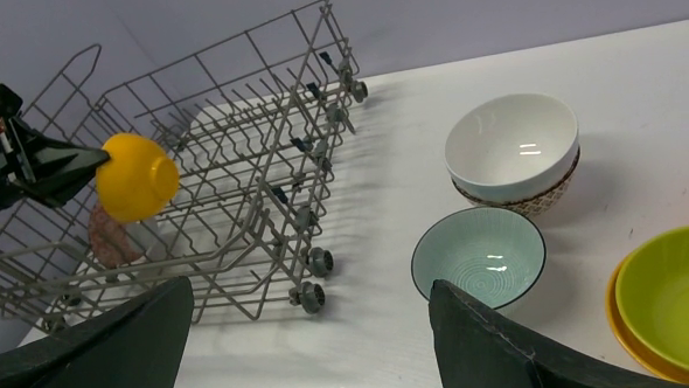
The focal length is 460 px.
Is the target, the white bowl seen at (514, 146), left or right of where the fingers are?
right

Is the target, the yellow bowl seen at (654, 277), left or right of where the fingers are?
right

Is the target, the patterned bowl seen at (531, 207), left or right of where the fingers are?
right

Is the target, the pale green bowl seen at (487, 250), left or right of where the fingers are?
right

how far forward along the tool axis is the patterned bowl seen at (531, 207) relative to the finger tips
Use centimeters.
approximately 19.8 centimeters

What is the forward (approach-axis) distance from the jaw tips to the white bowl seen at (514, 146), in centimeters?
approximately 27.0 centimeters

